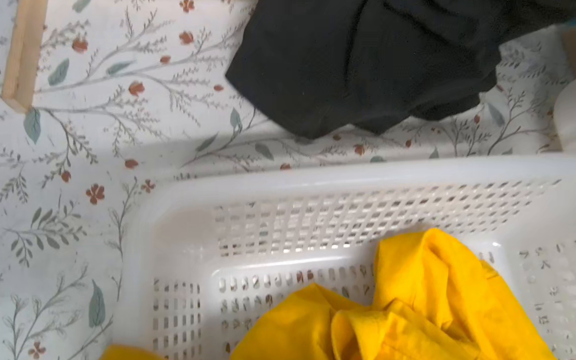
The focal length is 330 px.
Q1. How far is the point at column 548, row 19 from me, looking through this camera (metres)? Answer in JSON.
A1. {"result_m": 0.264}

Q2. From this vantage point, how far off is the point at column 439, row 223 (metres)? Answer in JSON.
A2. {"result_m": 0.276}

Q3. Which of the point at column 48, row 118 and the point at column 570, row 37 is at the greater distance from the camera? Answer in JSON.
A3. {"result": "point at column 570, row 37"}

Q4. I'd like the distance from the camera to the point at column 331, row 135. Measure in metres. Answer in JSON.
A4. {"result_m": 0.341}

Q5. the camera and the point at column 219, row 171 less than 0.2 meters apart? Answer in JSON.
A5. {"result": false}

Q6. Give me the range from the camera to the point at column 108, row 10. Measure in metres. Answer in JSON.
A6. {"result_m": 0.346}

